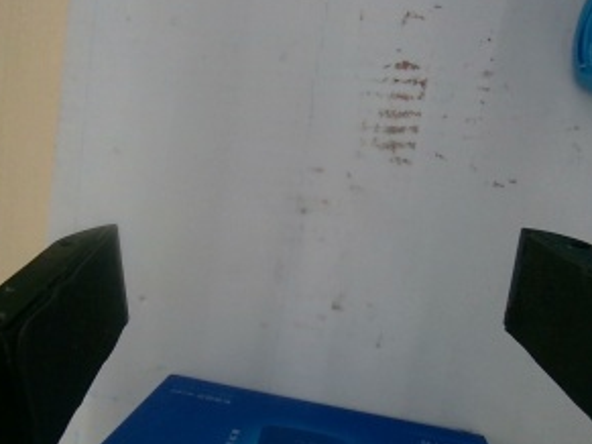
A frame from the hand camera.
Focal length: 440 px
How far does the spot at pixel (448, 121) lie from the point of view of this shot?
Looks like 314 mm.
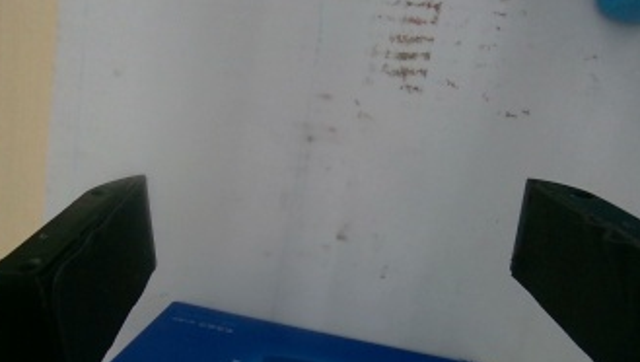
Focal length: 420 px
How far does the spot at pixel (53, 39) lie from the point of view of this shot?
Looks like 310 mm.
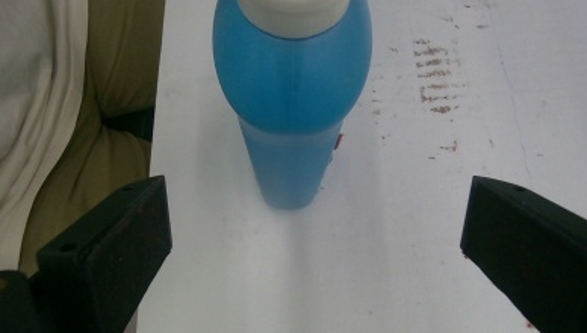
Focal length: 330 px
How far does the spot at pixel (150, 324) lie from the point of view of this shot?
Looks like 227 mm.
